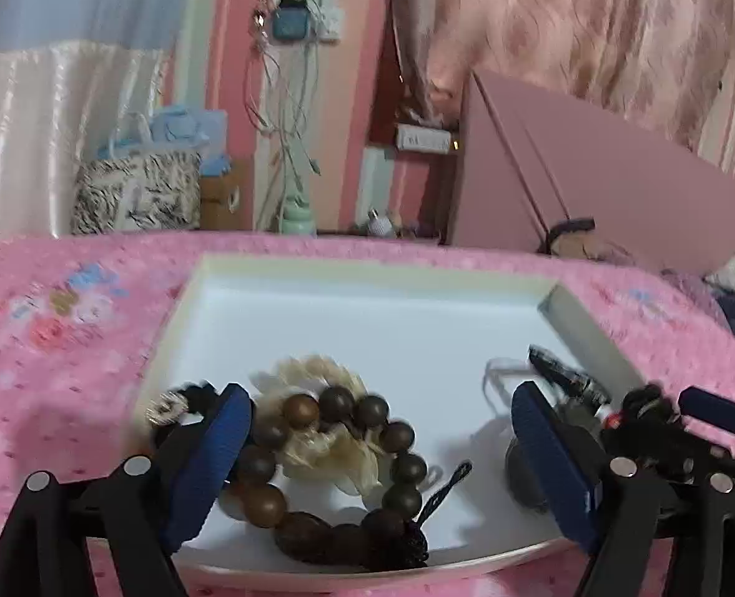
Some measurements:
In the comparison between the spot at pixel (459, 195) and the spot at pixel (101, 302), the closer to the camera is the spot at pixel (101, 302).
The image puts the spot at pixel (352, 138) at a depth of 959 mm.
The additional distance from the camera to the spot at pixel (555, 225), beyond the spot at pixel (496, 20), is 238 mm.
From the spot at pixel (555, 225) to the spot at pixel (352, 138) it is 632 mm.
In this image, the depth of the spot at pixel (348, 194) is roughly 1039 mm.
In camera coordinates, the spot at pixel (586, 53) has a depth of 859 mm.
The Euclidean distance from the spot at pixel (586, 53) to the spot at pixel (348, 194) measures 871 mm.
